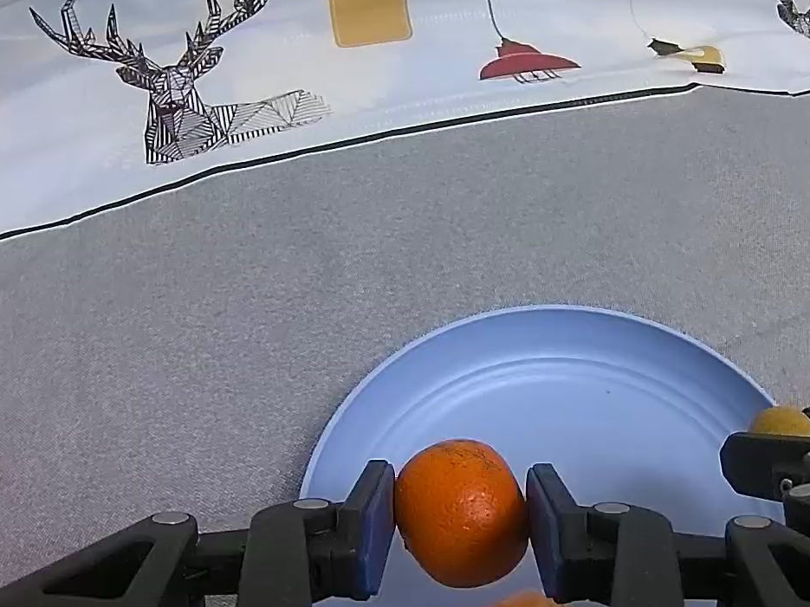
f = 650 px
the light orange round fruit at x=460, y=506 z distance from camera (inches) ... 5
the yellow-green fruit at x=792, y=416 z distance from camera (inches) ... 7
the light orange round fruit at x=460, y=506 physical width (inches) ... 1
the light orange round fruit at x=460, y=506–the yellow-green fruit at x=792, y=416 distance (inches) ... 4
